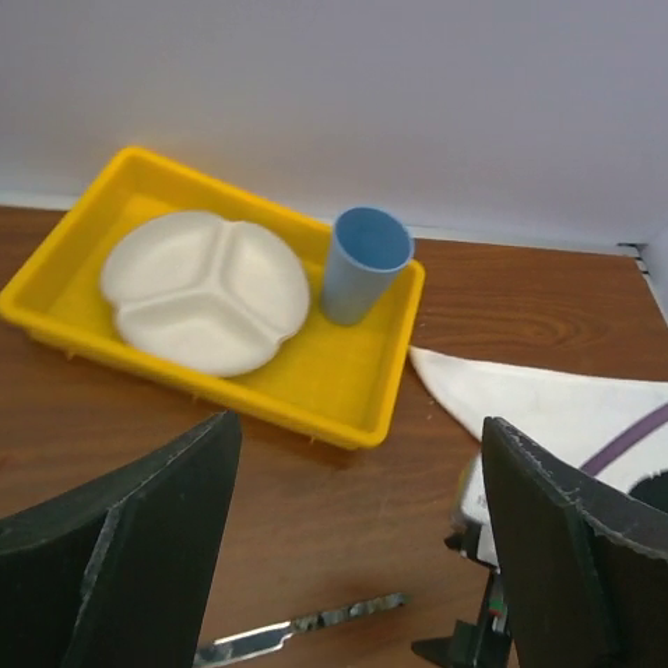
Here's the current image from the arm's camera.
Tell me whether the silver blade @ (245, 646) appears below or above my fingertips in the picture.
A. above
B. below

B.

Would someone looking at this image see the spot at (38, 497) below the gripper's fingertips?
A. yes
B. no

A.

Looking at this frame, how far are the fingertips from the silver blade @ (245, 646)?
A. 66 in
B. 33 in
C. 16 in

C.

